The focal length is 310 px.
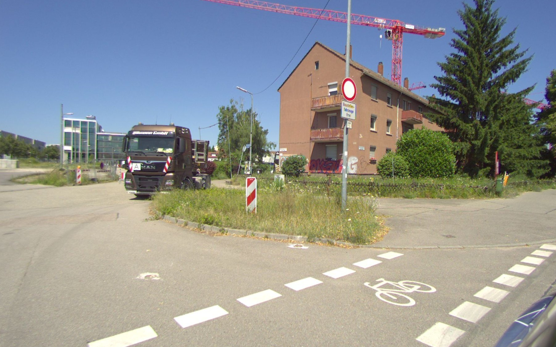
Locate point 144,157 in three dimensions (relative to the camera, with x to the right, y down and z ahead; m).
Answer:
(-5.83, -0.68, 13.39)

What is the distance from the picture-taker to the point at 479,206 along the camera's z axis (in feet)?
36.7

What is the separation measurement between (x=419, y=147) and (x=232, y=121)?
114 feet

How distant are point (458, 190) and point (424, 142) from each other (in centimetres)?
1140

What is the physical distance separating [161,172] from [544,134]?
52365 millimetres

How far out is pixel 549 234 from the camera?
7001mm

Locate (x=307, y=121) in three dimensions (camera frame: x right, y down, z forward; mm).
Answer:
(2876, -4828, 29385)

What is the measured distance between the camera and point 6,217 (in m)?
9.07

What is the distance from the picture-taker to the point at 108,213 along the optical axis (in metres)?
9.99

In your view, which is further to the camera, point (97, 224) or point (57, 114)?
point (57, 114)

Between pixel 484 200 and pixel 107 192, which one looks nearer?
pixel 484 200

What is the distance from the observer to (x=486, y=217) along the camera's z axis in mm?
8876

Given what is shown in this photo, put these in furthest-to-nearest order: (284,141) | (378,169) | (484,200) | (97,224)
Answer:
(284,141) → (378,169) → (484,200) → (97,224)

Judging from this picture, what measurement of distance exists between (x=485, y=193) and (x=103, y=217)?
16857mm

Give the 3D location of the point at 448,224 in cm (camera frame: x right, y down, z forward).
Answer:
(428, 125, 773)

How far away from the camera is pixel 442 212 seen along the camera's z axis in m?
9.60

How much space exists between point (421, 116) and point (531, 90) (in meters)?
11.0

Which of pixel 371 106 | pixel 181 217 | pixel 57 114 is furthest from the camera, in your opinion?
pixel 57 114

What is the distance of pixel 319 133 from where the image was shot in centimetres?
2713

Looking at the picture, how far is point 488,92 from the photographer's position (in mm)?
27987

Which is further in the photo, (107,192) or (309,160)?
(309,160)

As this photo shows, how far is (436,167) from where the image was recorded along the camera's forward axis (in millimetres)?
25316

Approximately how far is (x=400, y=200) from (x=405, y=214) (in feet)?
16.2
